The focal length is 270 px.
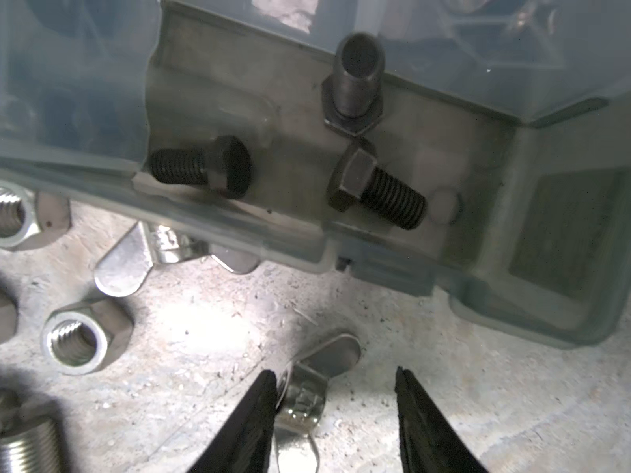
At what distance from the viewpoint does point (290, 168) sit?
0.104 metres

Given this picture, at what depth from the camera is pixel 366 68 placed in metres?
0.067

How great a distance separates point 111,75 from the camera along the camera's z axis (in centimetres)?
8.3

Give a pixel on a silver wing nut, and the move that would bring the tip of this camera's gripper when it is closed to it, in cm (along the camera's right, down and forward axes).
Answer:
(305, 393), offset (-0.9, 0.6, 0.6)

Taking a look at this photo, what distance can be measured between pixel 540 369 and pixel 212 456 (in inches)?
5.12

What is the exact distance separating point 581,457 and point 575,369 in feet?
0.129

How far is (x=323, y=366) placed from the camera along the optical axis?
10.8cm

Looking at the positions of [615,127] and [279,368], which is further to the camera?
[279,368]

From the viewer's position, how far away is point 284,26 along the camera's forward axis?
92 millimetres

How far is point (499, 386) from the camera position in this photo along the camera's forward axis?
0.111 m

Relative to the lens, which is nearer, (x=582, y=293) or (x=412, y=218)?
(x=582, y=293)

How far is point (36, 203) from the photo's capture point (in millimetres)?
99

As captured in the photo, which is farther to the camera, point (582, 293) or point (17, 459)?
point (17, 459)

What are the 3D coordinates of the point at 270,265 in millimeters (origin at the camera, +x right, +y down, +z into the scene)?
(-18, 11, 110)

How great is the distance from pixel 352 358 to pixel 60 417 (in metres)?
0.122

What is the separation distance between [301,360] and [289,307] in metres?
0.020

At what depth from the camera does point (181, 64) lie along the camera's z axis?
10.2cm

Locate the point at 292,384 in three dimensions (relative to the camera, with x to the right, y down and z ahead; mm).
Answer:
(-8, 52, 100)
